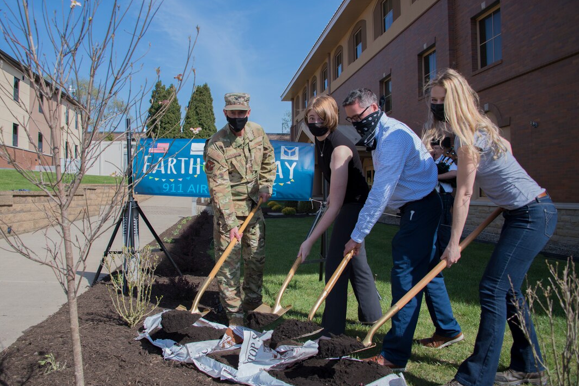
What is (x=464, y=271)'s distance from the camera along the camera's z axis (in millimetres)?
6411

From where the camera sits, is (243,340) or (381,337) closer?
(243,340)

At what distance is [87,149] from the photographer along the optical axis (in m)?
2.12

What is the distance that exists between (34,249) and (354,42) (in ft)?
58.1

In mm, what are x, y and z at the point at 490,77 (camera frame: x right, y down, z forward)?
(5301, -3045, 10546)

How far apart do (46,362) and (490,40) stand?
39.7ft

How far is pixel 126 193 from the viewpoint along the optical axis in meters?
2.26

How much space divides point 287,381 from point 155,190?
4817mm

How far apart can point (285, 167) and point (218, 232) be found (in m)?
3.30

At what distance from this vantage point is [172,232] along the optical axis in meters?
10.6

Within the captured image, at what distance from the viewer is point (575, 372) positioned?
281cm

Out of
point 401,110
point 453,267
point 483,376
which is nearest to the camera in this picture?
point 483,376

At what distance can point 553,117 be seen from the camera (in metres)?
8.72

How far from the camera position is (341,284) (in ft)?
10.6

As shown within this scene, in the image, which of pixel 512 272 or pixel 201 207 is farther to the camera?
pixel 201 207

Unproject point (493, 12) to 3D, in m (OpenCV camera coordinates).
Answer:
(5.54, -4.90, 10.91)

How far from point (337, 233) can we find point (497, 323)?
1.34 m

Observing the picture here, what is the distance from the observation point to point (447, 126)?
2915 millimetres

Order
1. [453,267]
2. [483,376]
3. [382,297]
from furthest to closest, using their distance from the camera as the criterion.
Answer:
[453,267] > [382,297] > [483,376]

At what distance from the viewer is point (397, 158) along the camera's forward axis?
276 cm

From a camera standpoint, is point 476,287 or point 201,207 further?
point 201,207

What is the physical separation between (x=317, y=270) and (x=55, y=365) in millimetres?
4382

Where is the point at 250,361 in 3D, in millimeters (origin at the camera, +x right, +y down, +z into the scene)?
(-278, 1193, 2816)
